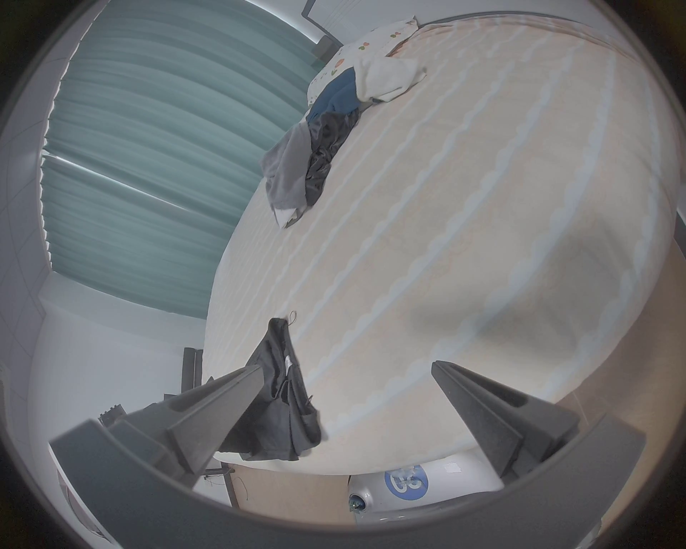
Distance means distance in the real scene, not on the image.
Point (187, 244) lies at a distance from point (301, 177) of about 1888 millimeters.
Of point (351, 110) and point (354, 185), the more remote from the camera is point (351, 110).
From where the picture was taken, point (333, 301) is about 255 millimeters away.
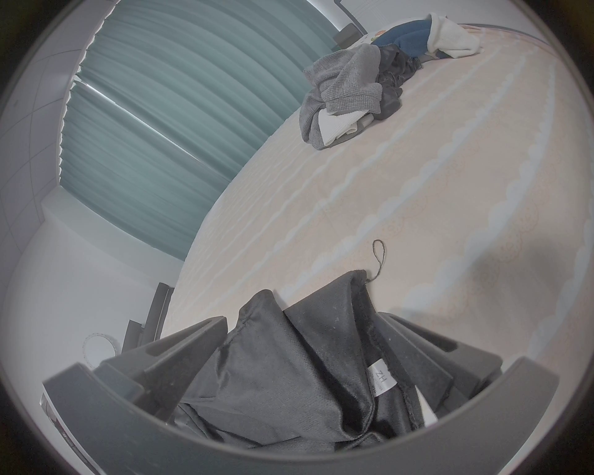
Point (380, 214) lies at a distance from point (319, 203) of about 92 millimeters.
Of point (435, 203) and point (319, 203), the more remote from the camera is point (319, 203).
From where the picture was taken, point (149, 221) is about 1642 millimeters away.
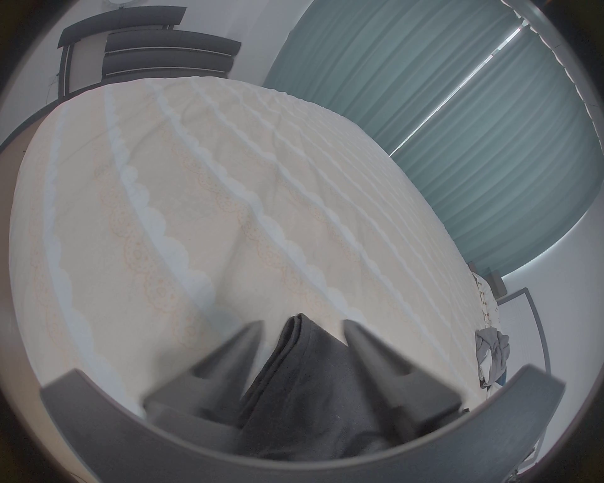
Point (305, 308) lies at a distance from point (235, 101) of about 348 millimeters.
Of point (208, 233) and point (293, 150), the more remote from the camera is point (293, 150).
From where the picture was taken, point (235, 101) is about 227 millimeters away.
